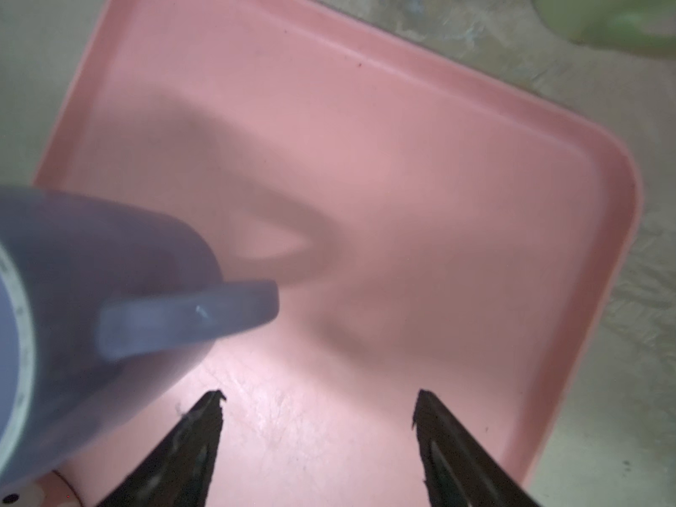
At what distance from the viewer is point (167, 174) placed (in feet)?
0.469

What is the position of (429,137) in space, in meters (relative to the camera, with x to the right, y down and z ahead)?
(0.045, -0.054, 0.145)

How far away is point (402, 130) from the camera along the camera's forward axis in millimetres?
145

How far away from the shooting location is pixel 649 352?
0.489ft

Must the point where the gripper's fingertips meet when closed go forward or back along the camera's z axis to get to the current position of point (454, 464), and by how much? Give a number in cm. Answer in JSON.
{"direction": "back", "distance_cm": 2.2}

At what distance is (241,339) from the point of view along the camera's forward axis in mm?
143

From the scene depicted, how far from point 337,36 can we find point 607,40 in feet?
0.393

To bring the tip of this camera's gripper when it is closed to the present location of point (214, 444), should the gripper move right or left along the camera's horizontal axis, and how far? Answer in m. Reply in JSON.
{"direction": "left", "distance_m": 0.031}

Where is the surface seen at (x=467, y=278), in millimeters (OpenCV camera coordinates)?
(62, 11, 145)

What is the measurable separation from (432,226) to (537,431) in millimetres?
99

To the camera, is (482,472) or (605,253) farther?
(605,253)

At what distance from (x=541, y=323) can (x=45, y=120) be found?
27.8cm

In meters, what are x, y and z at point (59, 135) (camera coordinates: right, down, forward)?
(-0.141, -0.056, 0.134)

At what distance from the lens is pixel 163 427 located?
0.468 ft

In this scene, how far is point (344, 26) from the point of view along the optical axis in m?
0.137

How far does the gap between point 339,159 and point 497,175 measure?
7.8 centimetres

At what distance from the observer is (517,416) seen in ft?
0.474

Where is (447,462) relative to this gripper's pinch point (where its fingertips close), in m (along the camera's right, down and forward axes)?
(0.036, 0.001, -0.018)

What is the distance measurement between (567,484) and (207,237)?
211mm

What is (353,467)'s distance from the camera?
14.4 cm

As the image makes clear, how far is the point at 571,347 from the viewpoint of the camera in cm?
13.8

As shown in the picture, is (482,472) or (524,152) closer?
(482,472)

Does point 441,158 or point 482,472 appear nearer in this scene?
point 482,472

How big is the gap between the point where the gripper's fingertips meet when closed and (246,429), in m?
0.071

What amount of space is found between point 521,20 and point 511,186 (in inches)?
3.15
